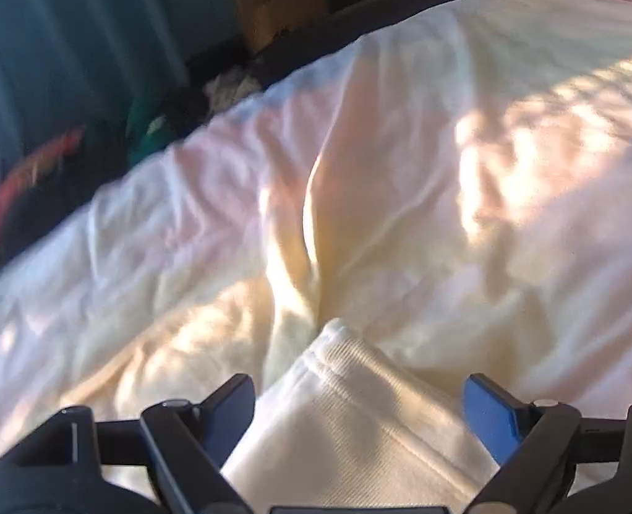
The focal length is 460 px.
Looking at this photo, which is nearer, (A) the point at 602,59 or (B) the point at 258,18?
(A) the point at 602,59

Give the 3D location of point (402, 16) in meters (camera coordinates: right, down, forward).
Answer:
(0.205, -0.612, 1.042)

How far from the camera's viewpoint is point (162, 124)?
102.4 cm

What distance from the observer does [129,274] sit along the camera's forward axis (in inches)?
14.88

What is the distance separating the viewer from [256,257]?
32.4cm

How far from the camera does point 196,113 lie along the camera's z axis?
3.637ft

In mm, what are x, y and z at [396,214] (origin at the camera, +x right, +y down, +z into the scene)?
(54, -29, 307)

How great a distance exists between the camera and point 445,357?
0.685ft

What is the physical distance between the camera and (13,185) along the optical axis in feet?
3.64

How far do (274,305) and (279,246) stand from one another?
0.171 ft

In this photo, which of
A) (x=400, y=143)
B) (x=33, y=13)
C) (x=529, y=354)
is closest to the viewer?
(x=529, y=354)

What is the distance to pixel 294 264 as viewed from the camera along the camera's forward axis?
0.972 feet

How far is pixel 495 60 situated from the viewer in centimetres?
44.3

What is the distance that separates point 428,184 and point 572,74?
0.688 ft

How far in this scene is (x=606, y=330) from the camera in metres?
0.18

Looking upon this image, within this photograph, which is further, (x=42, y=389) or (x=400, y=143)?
(x=400, y=143)

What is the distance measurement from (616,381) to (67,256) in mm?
492

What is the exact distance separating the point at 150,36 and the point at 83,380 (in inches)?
55.20

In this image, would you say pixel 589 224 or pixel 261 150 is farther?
pixel 261 150

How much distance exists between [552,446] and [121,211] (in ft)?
1.56

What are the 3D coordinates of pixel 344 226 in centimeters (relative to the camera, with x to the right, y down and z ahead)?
(1.9, -2.1, 31.1)

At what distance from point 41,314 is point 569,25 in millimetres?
684

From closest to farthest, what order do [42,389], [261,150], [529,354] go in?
[529,354] < [42,389] < [261,150]
